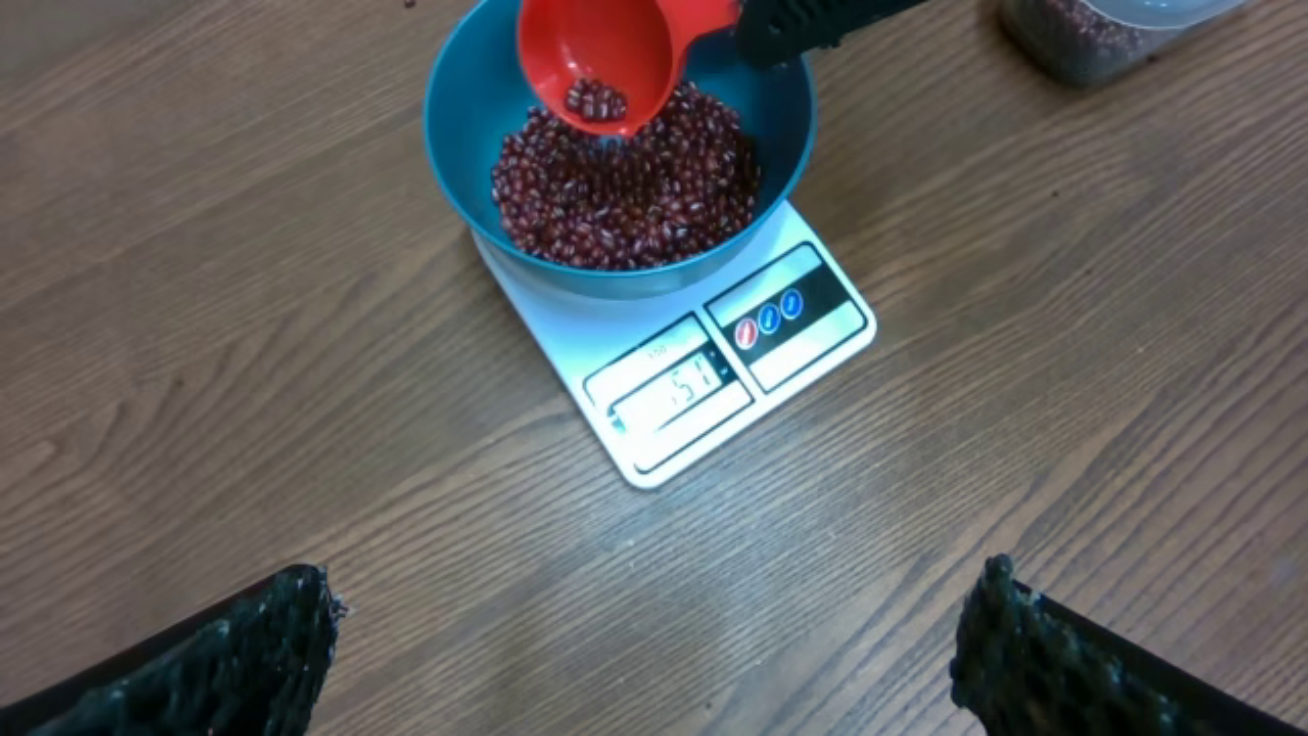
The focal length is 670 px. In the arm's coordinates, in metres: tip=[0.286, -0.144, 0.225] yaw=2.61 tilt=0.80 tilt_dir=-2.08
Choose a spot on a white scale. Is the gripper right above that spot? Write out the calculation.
White scale: pixel (683, 360)
Going straight down, the gripper lands at: (660, 606)
Error right in the picture ≈ 0.010 m
Error up in the picture ≈ 0.116 m
Picture right, in the arm's axes = (cos(yaw), sin(yaw)) = (cos(2.61), sin(2.61)) = (-0.862, 0.507)
Picture up, in the arm's axes = (-sin(yaw), cos(yaw)) = (-0.507, -0.862)
Move = error right · picture right + error up · picture up = 0.010 · (-0.862, 0.507) + 0.116 · (-0.507, -0.862) = (-0.067, -0.095) m
Target = tip + move = (0.286, -0.144) + (-0.067, -0.095) = (0.219, -0.239) m
Length of the move = √((-0.067)² + (-0.095)²) = 0.116 m
Lined up (within 0.02 m)? 0.116 ≥ 0.02, so no
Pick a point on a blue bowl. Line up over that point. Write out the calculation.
Blue bowl: pixel (479, 93)
Going straight down, the gripper lands at: (660, 606)
Error right in the picture ≈ -0.088 m
Error up in the picture ≈ 0.229 m
Picture right, in the arm's axes = (cos(yaw), sin(yaw)) = (cos(2.61), sin(2.61)) = (-0.862, 0.507)
Picture up, in the arm's axes = (-sin(yaw), cos(yaw)) = (-0.507, -0.862)
Move = error right · picture right + error up · picture up = -0.088 · (-0.862, 0.507) + 0.229 · (-0.507, -0.862) = (-0.040, -0.242) m
Target = tip + move = (0.286, -0.144) + (-0.040, -0.242) = (0.246, -0.386) m
Length of the move = √((-0.040)² + (-0.242)²) = 0.245 m
Lined up before moving (within 0.02 m)? 0.245 ≥ 0.02, so no
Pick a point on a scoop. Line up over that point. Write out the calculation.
Scoop: pixel (616, 41)
Going straight down, the gripper lands at: (660, 606)
Error right in the picture ≈ -0.018 m
Error up in the picture ≈ 0.203 m
Picture right, in the arm's axes = (cos(yaw), sin(yaw)) = (cos(2.61), sin(2.61)) = (-0.862, 0.507)
Picture up, in the arm's axes = (-sin(yaw), cos(yaw)) = (-0.507, -0.862)
Move = error right · picture right + error up · picture up = -0.018 · (-0.862, 0.507) + 0.203 · (-0.507, -0.862) = (-0.087, -0.184) m
Target = tip + move = (0.286, -0.144) + (-0.087, -0.184) = (0.199, -0.328) m
Length of the move = √((-0.087)² + (-0.184)²) = 0.204 m
Lined up before moving (within 0.02 m)? 0.204 ≥ 0.02, so no
